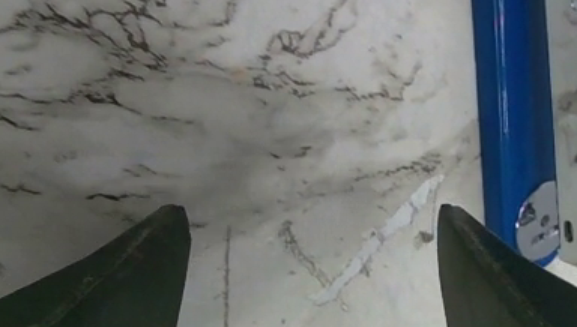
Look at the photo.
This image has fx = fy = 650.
| the surface at (576, 83) camera depth (meters) | 0.177 |
| nearer to lens (the surface at (251, 251) / the surface at (412, 291)) | surface at (251, 251) |
| the surface at (496, 138) depth beyond the surface at (15, 11) (meters) | 0.066 |
| greater camera distance (the surface at (233, 297), the surface at (137, 128)) | surface at (233, 297) |
| the surface at (412, 291) to the surface at (137, 128) dist (meters) | 0.105 |
